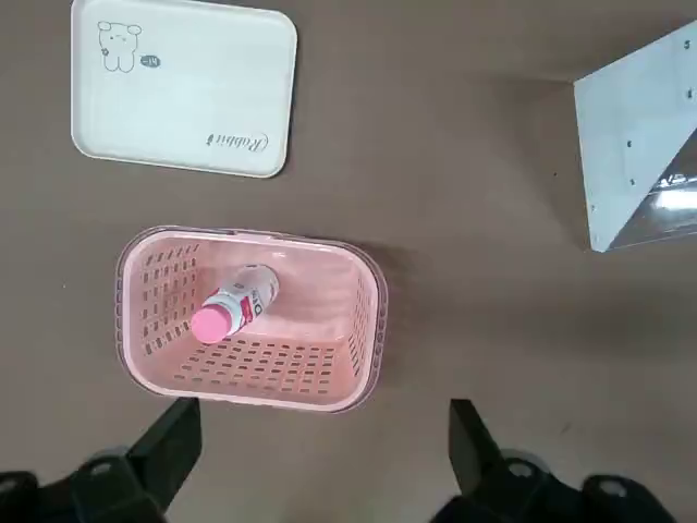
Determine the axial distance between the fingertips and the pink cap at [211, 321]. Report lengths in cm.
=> The pink cap at [211, 321]: 27.1 centimeters.
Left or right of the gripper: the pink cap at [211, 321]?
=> Hmm, left.
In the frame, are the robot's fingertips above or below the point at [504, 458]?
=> The robot's fingertips appear above the point at [504, 458] in the frame.
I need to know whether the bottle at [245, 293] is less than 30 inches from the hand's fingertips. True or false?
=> True.
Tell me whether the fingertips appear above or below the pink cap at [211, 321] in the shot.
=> The fingertips appear below the pink cap at [211, 321] in the shot.
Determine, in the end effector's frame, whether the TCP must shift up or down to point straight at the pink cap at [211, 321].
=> The gripper should go down.
